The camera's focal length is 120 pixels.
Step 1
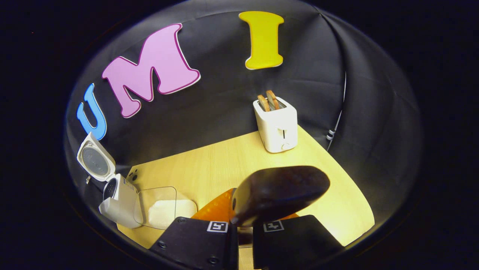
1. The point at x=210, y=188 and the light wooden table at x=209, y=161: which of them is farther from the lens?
the light wooden table at x=209, y=161
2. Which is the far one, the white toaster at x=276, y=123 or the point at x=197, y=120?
the point at x=197, y=120
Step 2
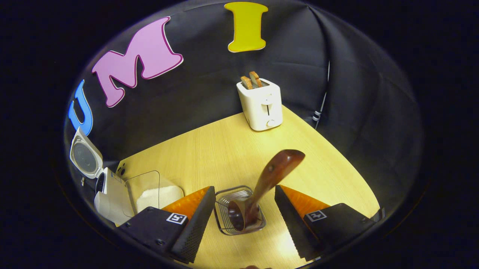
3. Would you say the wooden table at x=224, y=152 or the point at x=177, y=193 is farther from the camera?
the wooden table at x=224, y=152
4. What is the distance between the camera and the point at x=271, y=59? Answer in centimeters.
39.2 cm
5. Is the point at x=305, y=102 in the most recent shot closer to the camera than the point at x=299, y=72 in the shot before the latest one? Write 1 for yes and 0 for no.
0
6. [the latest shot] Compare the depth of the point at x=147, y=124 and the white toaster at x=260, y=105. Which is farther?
the point at x=147, y=124
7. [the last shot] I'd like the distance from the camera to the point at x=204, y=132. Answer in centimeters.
52.5 cm
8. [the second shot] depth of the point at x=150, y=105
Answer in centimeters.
36.1 cm
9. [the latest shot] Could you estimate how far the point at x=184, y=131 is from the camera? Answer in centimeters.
55.6 cm
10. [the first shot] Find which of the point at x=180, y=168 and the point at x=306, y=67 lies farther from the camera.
the point at x=180, y=168
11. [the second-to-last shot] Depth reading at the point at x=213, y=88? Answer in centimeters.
38.4 cm
